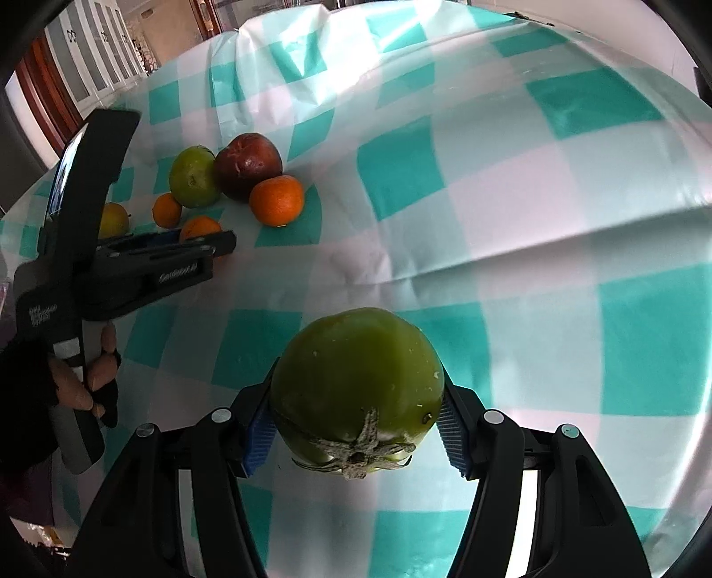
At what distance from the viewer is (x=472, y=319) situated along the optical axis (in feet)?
0.44

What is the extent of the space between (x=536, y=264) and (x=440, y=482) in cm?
11.7

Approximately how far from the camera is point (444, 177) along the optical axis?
0.13 metres

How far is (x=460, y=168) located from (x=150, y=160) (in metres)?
0.41

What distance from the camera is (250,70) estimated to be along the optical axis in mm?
218

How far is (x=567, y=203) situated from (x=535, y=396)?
0.303 ft

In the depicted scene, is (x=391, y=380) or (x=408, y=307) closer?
(x=391, y=380)

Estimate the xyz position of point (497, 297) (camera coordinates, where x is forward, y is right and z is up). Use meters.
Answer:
(0.121, 0.068, -0.001)

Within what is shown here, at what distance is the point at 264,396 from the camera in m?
0.09

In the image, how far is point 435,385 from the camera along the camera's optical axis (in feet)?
0.28

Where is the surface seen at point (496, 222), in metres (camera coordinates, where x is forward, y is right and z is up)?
(0.112, 0.064, 0.034)

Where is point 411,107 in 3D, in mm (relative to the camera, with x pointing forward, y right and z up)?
(151, 37, 126)

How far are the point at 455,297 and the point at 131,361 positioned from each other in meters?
0.25

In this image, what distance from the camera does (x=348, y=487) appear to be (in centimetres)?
11.8

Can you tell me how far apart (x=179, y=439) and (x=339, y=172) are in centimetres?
18.6

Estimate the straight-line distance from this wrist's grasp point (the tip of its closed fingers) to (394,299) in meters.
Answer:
0.05

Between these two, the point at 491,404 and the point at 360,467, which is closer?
the point at 360,467

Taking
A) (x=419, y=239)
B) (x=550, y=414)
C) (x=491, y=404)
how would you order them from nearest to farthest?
(x=550, y=414) → (x=491, y=404) → (x=419, y=239)

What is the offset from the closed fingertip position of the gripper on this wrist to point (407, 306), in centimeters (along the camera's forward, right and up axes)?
(3.2, 2.9, 3.0)

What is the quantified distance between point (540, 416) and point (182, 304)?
0.25 m

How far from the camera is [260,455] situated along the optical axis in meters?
0.07

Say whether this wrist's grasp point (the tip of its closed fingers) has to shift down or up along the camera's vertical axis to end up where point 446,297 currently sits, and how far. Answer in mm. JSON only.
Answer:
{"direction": "up", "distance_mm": 35}

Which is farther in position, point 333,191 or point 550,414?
point 333,191

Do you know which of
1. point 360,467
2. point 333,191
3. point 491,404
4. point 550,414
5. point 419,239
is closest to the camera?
point 360,467

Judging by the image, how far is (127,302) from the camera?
9.4cm

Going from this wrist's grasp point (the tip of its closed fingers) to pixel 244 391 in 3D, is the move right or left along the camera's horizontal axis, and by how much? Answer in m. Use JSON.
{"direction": "left", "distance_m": 0.042}

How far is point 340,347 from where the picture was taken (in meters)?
0.09
